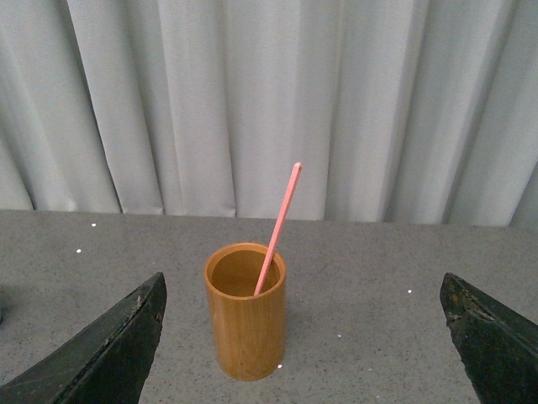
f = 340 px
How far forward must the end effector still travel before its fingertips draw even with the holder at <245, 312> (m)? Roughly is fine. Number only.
0.14
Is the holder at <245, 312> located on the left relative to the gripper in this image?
Yes
